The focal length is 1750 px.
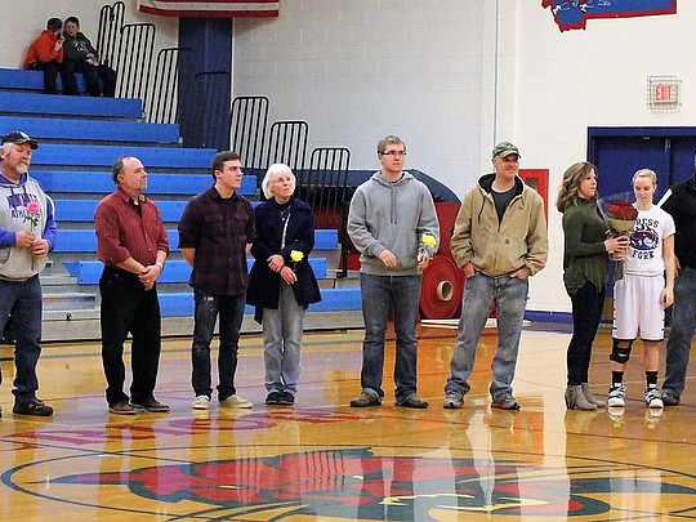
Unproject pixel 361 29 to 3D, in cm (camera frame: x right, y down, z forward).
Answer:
(16, -270, 2040)

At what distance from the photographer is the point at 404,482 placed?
7.23m

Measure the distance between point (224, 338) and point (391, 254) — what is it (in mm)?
1120

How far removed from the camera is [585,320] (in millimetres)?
10353

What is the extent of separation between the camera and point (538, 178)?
62.4ft

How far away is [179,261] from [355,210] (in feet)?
23.7

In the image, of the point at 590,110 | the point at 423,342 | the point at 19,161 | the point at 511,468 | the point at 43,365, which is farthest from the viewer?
the point at 590,110

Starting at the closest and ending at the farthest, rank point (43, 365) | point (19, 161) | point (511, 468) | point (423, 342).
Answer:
point (511, 468) < point (19, 161) < point (43, 365) < point (423, 342)

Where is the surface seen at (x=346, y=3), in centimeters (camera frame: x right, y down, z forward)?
(-2, -302, 2052)

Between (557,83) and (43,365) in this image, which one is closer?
(43,365)

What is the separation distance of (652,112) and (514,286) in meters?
8.50

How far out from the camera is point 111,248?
380 inches

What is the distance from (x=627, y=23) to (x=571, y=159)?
155 cm

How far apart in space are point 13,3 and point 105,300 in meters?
11.3

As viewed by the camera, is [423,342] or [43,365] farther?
[423,342]

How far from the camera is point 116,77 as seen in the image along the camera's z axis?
20821mm

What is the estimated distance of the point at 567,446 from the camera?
8.53 metres

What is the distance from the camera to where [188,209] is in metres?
10.2

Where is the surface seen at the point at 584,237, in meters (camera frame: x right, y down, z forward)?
(1.38, -0.14, 10.23)

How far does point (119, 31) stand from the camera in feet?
68.7

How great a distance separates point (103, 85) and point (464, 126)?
424cm

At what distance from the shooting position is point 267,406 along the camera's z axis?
10281 millimetres

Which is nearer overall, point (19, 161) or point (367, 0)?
point (19, 161)
